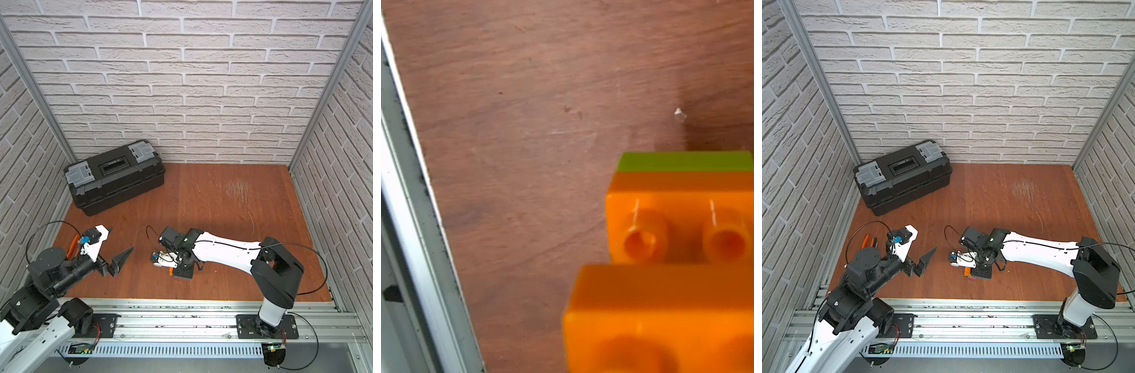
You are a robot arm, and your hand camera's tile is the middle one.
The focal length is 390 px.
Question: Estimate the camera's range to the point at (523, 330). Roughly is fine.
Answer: 17 cm

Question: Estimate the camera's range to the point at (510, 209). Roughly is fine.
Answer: 15 cm

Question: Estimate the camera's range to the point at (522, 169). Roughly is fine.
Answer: 14 cm

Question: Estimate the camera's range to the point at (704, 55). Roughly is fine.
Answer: 11 cm

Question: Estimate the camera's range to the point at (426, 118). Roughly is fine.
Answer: 14 cm

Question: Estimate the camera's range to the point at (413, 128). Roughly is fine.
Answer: 15 cm

